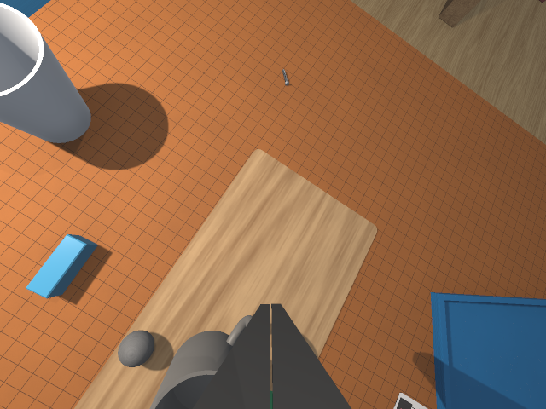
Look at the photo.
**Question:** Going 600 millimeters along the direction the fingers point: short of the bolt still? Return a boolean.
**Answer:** False

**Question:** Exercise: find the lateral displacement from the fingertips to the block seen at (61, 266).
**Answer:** Estimate: 201 millimeters to the left.

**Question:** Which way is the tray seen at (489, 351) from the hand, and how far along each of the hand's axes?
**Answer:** 300 millimeters to the right, 166 millimeters down and 168 millimeters forward in the hand's frame.

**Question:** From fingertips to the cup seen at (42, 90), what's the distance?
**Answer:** Distance is 256 millimeters.

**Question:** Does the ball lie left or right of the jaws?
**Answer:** Left for the ball.

